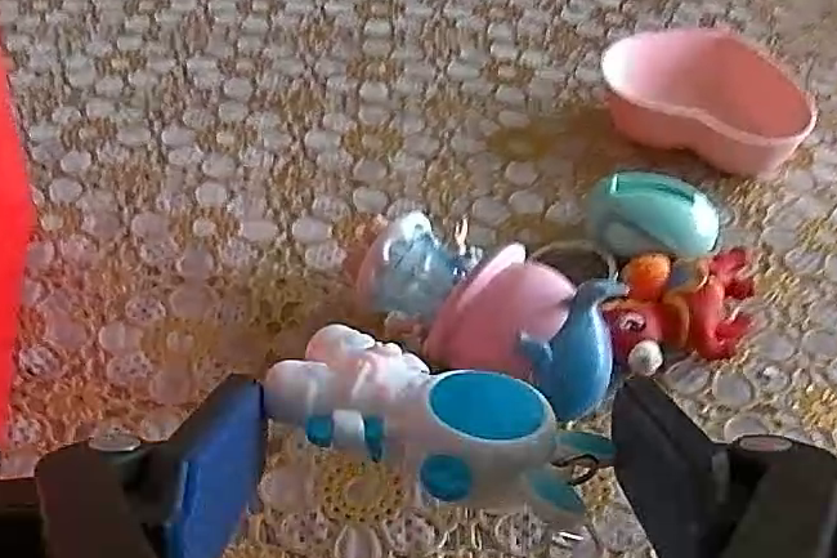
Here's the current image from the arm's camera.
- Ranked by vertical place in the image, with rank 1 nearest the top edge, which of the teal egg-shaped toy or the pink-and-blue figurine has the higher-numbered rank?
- the pink-and-blue figurine
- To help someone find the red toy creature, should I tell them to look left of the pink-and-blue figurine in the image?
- no
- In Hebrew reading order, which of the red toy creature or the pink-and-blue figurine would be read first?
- the red toy creature
